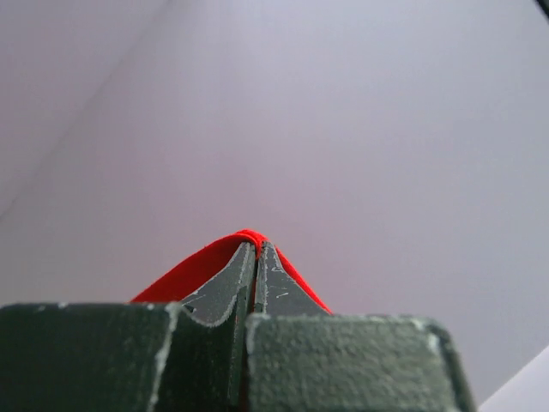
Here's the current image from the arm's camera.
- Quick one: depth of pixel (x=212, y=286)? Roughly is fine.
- About 9 centimeters.
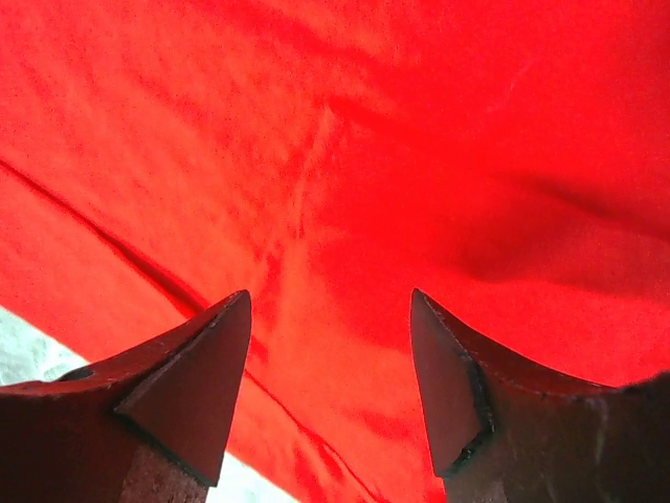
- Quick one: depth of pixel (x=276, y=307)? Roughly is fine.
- About 22 centimeters.
